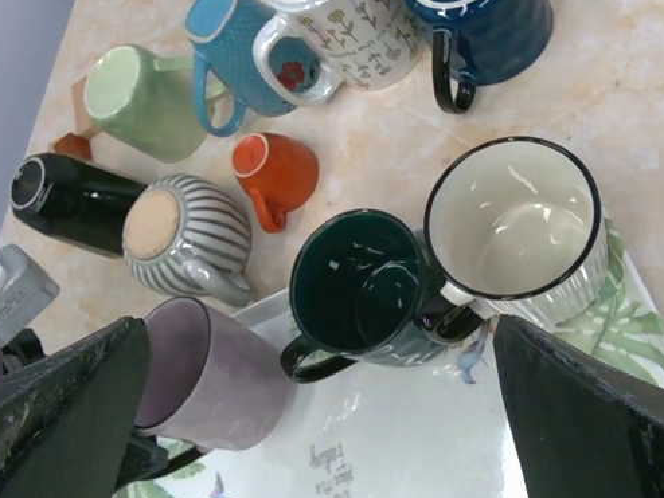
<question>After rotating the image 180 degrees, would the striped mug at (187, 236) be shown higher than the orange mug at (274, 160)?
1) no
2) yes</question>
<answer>2) yes</answer>
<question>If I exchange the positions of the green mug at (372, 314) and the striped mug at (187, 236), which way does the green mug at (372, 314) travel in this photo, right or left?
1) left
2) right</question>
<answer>1) left</answer>
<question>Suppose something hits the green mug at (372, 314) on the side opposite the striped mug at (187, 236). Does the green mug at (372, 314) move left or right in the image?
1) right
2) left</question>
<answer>2) left</answer>
